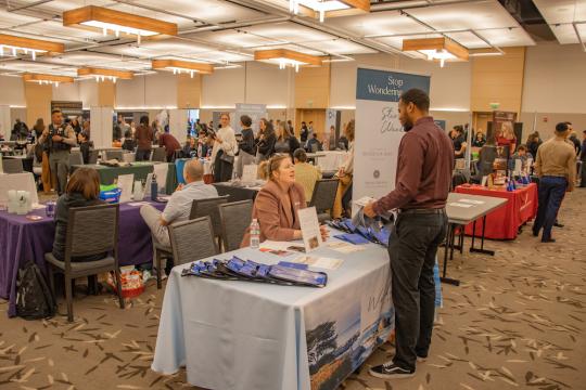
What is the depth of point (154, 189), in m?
4.89
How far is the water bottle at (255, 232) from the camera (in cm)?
296.7
